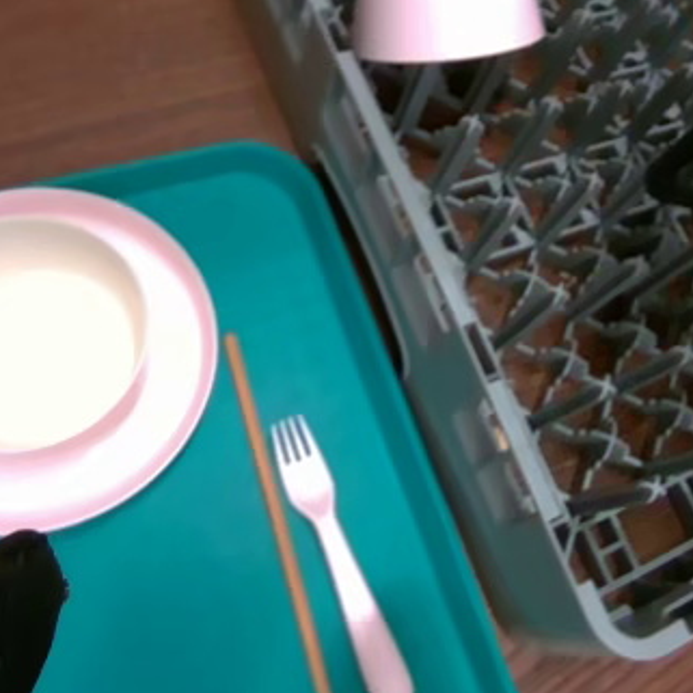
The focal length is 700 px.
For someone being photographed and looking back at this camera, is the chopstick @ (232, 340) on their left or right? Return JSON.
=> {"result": "right"}
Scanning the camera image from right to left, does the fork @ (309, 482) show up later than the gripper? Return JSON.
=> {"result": "yes"}
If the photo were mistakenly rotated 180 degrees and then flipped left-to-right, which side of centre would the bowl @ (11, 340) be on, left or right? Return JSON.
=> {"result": "left"}
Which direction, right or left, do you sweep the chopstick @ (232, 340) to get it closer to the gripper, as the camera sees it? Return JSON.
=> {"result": "right"}
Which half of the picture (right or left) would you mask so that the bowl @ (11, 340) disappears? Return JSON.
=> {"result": "left"}
